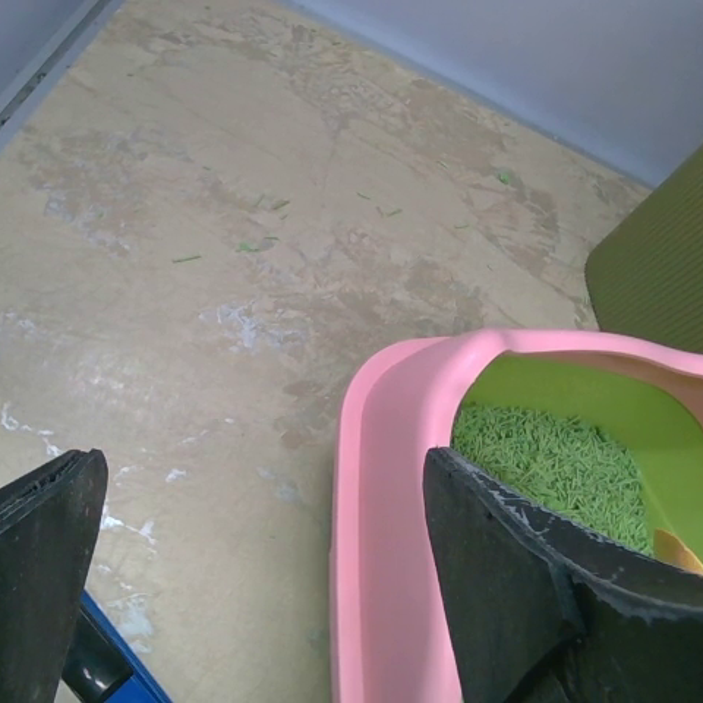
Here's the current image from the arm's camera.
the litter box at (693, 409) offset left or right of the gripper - Right by 26.4 centimetres.
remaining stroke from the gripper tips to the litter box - 16.4 centimetres.
